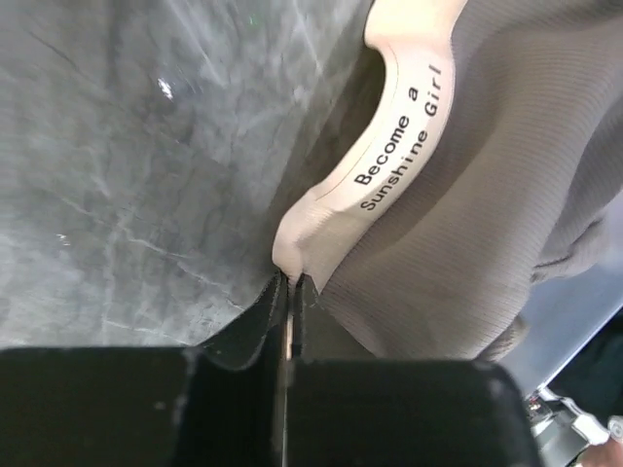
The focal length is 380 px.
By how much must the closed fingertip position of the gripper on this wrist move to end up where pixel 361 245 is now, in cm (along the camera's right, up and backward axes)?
(2.6, 1.4, -0.1)

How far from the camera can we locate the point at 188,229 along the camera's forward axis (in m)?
0.126

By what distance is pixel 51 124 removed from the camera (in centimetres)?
9.0

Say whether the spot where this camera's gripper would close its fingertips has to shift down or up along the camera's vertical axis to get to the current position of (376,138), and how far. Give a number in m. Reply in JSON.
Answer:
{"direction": "up", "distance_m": 0.047}

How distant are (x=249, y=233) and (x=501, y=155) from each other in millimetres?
89

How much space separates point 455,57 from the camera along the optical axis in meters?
0.130

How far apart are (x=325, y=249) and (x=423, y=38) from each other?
0.078 meters

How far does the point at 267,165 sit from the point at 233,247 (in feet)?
0.109

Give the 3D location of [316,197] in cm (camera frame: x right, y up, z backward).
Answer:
(0.2, 1.3, -13.1)

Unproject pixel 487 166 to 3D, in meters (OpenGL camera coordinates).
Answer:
(0.057, 0.022, -0.122)

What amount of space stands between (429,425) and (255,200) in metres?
0.109

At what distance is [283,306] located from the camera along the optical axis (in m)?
0.108

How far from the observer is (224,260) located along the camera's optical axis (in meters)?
0.141

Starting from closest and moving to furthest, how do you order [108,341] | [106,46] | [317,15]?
[106,46], [317,15], [108,341]

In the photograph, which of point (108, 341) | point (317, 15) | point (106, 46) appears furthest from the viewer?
point (108, 341)

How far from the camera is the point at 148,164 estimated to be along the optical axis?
0.353ft

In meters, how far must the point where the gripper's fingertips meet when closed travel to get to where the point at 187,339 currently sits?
0.050

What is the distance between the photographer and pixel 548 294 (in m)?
0.374

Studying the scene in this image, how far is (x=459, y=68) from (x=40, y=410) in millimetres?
146

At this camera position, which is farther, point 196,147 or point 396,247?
point 396,247

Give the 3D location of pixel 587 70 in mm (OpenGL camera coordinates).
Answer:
(82, 49, -111)

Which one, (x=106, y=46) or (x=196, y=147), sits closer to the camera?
(x=106, y=46)

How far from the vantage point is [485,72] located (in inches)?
5.10

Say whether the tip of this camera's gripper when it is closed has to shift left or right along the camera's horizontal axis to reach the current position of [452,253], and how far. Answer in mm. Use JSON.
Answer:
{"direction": "right", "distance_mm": 53}

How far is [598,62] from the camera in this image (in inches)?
4.33

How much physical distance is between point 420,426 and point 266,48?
0.341ft
